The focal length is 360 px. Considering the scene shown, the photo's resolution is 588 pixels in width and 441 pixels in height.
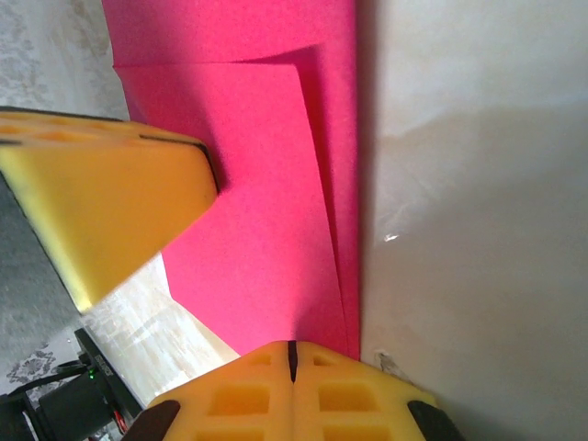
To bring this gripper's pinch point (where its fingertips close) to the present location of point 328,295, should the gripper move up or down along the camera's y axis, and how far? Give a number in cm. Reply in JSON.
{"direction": "up", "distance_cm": 2.1}

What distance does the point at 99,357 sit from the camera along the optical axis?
40.7 centimetres

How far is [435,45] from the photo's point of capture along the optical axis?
4.5 cm

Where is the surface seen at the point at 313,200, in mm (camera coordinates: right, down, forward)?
(4, -4, 68)

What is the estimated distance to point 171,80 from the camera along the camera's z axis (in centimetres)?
9.0

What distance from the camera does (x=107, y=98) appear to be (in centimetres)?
12.8

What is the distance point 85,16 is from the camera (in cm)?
11.7

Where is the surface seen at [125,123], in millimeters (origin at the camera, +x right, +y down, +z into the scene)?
(-47, -28, 99)

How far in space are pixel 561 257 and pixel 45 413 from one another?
0.456 meters

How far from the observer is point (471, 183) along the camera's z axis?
0.048 meters

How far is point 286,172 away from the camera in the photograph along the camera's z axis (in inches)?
2.79

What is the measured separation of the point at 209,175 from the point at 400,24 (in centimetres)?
5.5

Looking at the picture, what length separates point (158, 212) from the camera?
79 millimetres

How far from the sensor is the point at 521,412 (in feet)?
0.179

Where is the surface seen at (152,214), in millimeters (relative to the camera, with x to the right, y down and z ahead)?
(-31, -2, 78)

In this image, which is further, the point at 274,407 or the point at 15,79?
the point at 15,79

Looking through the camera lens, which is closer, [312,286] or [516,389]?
[516,389]

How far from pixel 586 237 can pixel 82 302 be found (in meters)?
0.084

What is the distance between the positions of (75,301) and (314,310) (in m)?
0.050

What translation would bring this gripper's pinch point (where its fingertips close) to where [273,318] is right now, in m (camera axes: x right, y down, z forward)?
(-0.006, -0.010, 0.002)

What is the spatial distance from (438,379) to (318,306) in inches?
1.08

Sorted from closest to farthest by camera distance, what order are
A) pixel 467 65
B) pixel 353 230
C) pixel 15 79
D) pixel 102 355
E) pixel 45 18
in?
pixel 467 65 < pixel 353 230 < pixel 45 18 < pixel 15 79 < pixel 102 355

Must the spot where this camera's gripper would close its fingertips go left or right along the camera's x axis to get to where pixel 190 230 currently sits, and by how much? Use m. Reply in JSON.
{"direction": "left", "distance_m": 0.033}

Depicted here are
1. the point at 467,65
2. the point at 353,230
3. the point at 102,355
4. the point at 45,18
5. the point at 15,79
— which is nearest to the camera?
the point at 467,65

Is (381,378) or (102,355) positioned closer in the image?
(381,378)

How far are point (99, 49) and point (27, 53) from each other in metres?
0.104

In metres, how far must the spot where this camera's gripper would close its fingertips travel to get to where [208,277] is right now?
0.042
